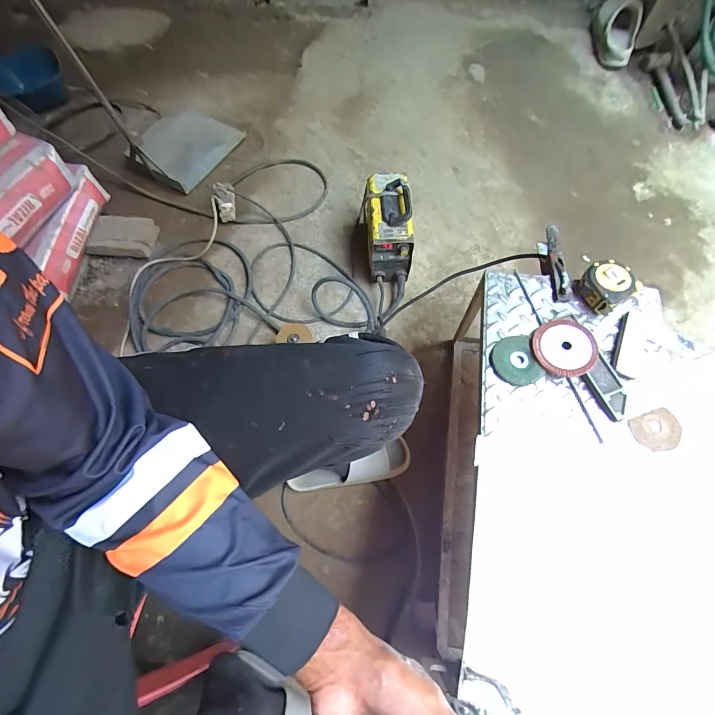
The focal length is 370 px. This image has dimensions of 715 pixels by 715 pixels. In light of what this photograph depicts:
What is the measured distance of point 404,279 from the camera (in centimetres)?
96.2

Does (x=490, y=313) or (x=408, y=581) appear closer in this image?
(x=490, y=313)

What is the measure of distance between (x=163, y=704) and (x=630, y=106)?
81.96 inches

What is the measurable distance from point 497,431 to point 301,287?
0.657 m

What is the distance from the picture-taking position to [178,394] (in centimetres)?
32.1

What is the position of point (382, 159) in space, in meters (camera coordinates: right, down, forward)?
(0.081, -0.631, 1.171)

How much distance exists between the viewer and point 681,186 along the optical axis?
112.9cm

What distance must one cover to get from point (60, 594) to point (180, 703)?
1.847ft

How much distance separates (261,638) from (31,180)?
107.6 centimetres

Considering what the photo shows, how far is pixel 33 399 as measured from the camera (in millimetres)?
206

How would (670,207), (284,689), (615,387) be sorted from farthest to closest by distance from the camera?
(670,207)
(284,689)
(615,387)

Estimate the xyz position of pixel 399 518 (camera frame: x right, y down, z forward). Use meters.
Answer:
(0.091, 0.345, 0.787)

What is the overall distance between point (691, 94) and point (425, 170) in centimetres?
97.8

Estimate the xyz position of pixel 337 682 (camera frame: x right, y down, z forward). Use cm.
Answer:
(-1.5, 24.6, 27.7)

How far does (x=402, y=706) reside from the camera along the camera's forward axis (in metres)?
0.272

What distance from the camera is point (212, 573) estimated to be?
0.271 m

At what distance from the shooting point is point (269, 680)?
65.8 cm

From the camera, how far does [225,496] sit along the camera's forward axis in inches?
11.83

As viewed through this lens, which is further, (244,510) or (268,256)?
(268,256)

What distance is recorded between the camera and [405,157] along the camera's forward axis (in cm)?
114.8

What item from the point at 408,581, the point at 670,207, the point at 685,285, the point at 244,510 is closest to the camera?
the point at 244,510

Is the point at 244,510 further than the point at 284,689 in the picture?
No
